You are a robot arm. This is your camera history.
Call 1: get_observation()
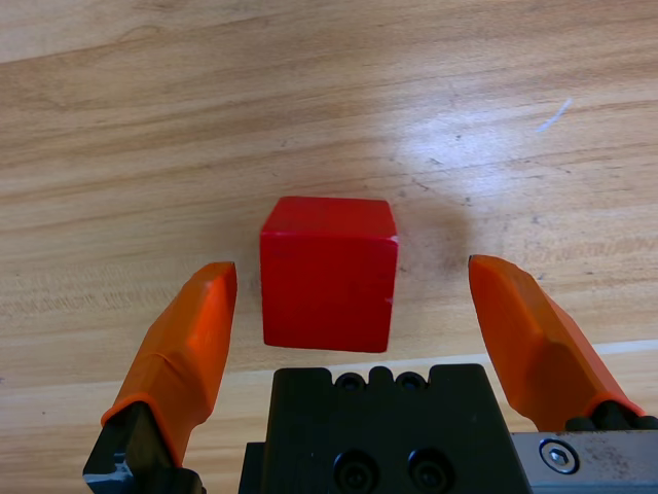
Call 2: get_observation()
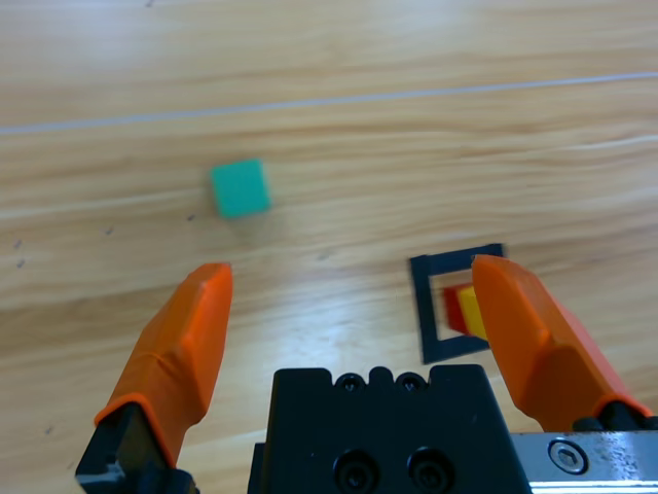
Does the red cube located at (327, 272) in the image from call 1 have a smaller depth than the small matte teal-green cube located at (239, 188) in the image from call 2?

yes

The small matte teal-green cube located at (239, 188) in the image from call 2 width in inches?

1.7 inches

